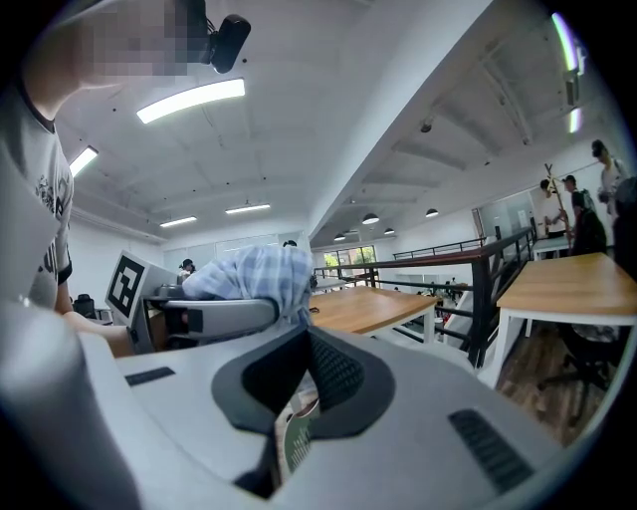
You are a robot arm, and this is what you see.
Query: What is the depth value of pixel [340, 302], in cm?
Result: 113.8
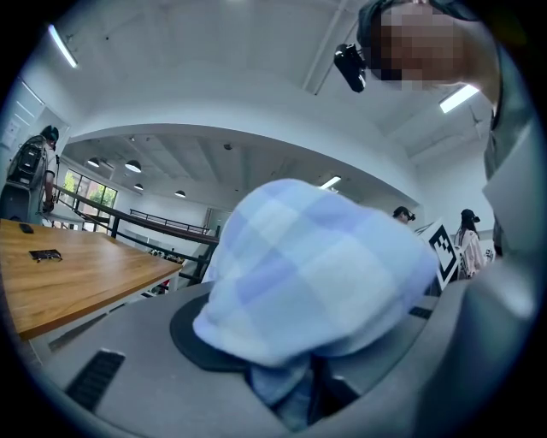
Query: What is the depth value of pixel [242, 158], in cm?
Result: 419.9
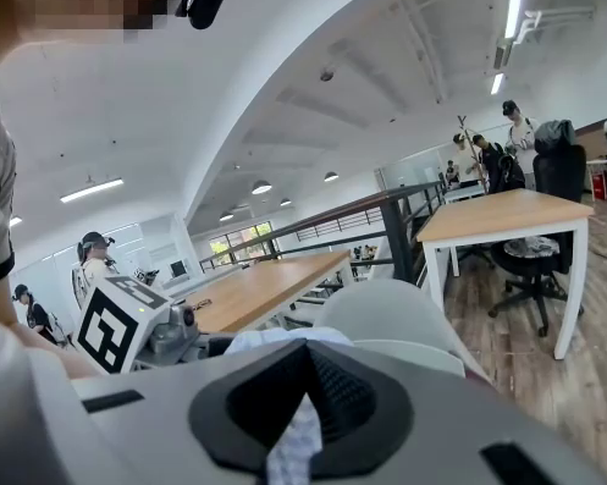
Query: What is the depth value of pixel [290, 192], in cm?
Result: 801.9
